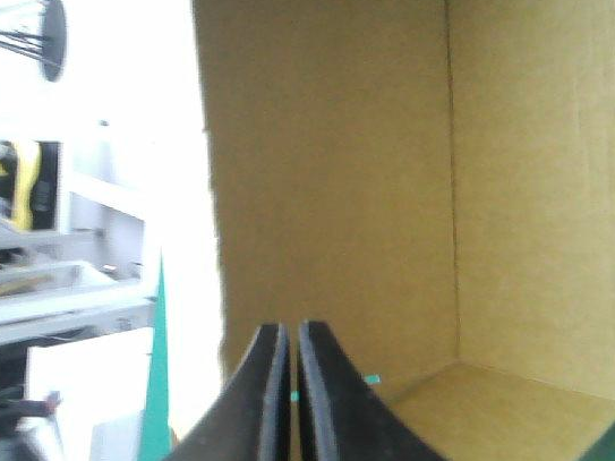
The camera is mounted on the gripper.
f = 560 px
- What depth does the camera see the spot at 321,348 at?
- 10.3 cm or so.
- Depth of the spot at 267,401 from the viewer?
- Close to 8.6 cm.
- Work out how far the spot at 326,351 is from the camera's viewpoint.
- That's 10.1 cm.
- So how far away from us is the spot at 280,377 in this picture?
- Looks like 9.5 cm.
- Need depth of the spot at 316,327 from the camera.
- 11.3 cm or so.
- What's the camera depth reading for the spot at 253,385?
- Estimated at 9.0 cm.
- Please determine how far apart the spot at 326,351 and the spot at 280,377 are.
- Somewhere around 1.1 cm.
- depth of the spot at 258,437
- Depth: 7.6 cm.
